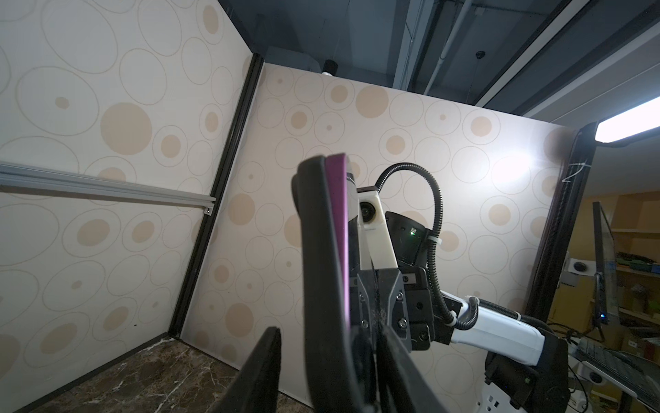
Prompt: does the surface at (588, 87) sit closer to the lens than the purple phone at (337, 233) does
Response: nope

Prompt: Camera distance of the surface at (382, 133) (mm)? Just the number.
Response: 741

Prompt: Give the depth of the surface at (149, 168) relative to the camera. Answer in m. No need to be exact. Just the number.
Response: 0.58

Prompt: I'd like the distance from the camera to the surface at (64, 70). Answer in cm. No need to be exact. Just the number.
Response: 39

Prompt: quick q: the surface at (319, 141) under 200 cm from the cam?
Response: yep

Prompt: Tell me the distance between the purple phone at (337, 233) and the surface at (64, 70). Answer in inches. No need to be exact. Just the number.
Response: 23

